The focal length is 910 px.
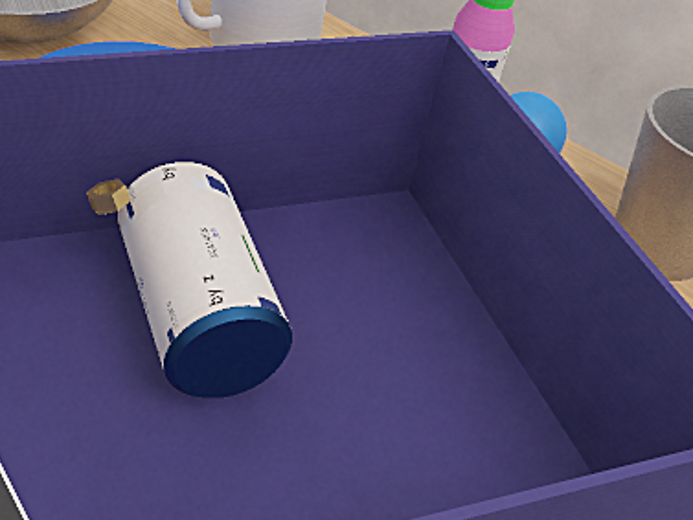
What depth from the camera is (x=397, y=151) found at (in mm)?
591

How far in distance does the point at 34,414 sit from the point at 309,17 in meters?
0.391

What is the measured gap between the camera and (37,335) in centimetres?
47.5

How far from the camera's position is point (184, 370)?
43.4 centimetres

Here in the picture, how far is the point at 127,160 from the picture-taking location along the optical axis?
1.694 feet

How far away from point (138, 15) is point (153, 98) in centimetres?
27.7

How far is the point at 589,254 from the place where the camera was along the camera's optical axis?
0.449m

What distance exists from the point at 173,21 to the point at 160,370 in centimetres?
37.4

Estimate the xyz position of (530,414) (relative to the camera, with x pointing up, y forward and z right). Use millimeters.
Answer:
(-83, 492, 98)

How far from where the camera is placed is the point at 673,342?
0.402 m

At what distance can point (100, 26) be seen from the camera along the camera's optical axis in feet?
2.358

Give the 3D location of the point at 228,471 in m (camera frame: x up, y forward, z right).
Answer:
(-0.102, 0.433, -0.057)

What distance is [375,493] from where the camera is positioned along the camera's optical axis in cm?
43.8

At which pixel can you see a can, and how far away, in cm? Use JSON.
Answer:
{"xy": [203, 282], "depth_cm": 43.3}
